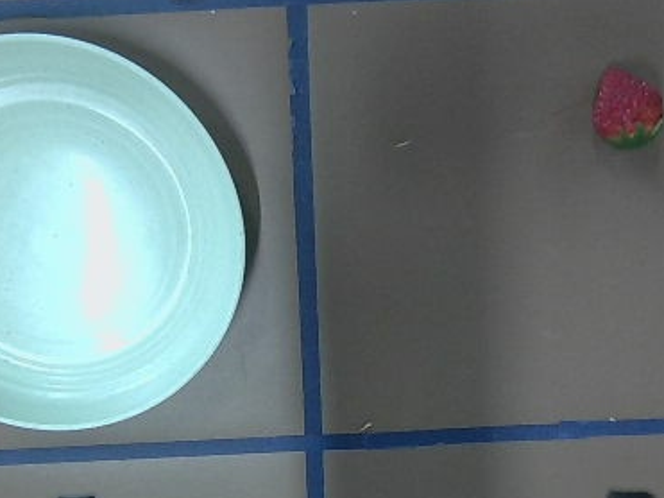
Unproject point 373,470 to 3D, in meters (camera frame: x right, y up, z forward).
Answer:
(0.024, -0.126, 0.471)

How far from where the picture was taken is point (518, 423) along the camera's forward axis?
18.44 inches

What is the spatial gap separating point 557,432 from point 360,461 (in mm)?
112

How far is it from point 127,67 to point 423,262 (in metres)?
0.177

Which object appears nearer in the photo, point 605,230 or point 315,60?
point 315,60

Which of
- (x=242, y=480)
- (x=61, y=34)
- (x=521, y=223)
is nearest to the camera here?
(x=61, y=34)

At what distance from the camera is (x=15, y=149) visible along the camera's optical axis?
1.358 feet

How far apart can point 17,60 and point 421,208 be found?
0.690 ft

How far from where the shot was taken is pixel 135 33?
1.342ft

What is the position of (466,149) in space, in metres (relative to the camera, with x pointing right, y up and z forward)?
(0.067, 0.050, 0.431)

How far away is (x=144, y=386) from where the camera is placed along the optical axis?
43.5 centimetres

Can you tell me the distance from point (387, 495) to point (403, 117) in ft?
0.700

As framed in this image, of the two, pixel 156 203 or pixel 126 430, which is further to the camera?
pixel 126 430

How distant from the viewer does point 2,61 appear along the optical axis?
39.4cm

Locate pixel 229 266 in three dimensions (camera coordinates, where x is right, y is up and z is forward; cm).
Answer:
(-5.2, -0.9, 42.1)

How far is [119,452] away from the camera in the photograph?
46.2 cm

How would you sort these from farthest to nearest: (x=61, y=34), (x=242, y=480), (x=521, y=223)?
(x=242, y=480)
(x=521, y=223)
(x=61, y=34)

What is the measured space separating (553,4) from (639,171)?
0.311 ft

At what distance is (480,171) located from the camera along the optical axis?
1.422 feet

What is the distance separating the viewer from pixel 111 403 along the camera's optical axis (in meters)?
0.436

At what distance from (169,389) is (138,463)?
6.4 cm

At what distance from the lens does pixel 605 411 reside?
1.538 feet

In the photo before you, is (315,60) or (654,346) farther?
(654,346)
